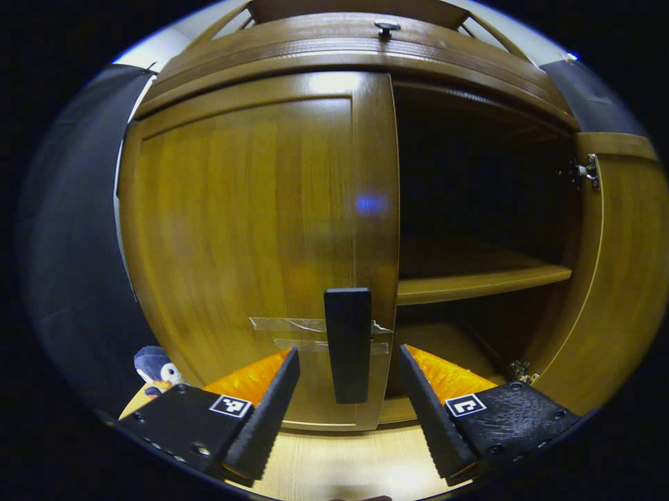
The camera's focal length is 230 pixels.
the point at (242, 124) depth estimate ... 13.4 centimeters.
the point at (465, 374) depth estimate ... 8.3 centimeters.
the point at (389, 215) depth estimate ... 15.3 centimeters.
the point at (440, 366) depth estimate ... 9.7 centimeters.
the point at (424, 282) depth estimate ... 17.7 centimeters.
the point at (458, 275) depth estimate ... 18.6 centimeters.
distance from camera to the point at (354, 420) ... 23.6 centimeters.
